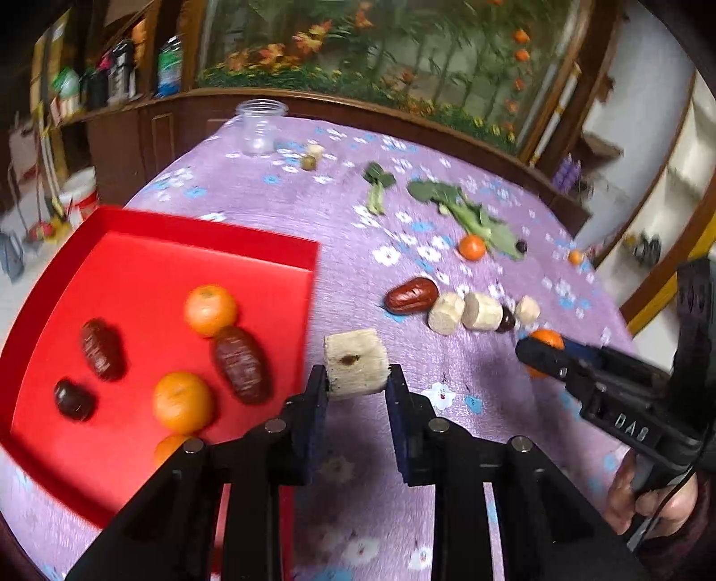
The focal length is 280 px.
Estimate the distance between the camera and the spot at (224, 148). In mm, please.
371 mm.
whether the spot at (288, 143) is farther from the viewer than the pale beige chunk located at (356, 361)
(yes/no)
Yes.
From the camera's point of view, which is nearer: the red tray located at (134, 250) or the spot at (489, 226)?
The red tray located at (134, 250).
